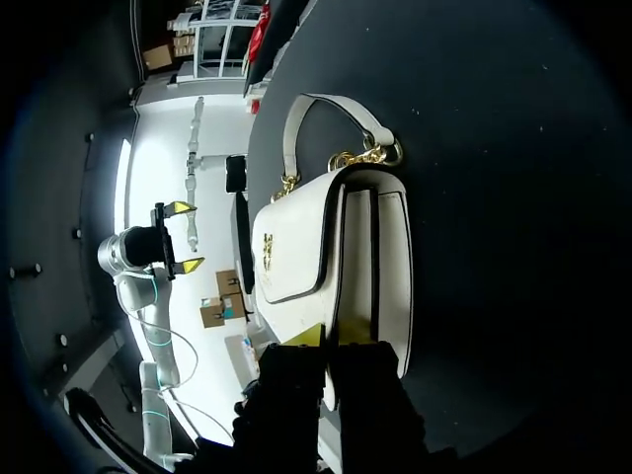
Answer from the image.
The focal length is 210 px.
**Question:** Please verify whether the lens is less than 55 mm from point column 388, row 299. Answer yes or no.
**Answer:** no

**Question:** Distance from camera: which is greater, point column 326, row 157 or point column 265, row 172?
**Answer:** Point column 265, row 172 is farther.

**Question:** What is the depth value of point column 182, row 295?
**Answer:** Depth: 2193 mm.

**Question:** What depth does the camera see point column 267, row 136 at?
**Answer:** Around 393 mm.

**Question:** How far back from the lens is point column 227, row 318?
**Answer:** Maybe 2225 mm.

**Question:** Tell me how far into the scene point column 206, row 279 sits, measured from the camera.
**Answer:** Estimated at 2390 mm.

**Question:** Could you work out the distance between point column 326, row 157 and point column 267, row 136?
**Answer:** I'd say 288 mm.

